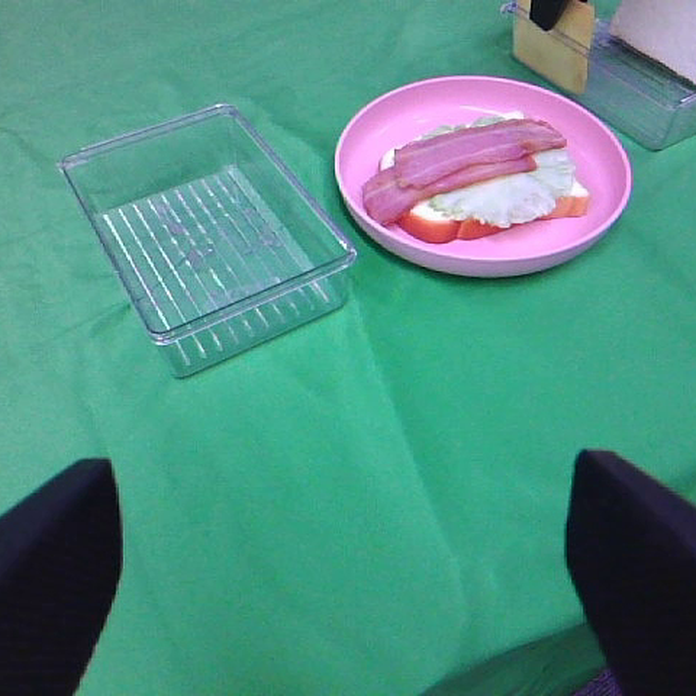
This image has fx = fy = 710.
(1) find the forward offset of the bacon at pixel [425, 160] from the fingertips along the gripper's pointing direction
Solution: 42.0cm
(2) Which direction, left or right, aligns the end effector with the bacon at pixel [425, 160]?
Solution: right
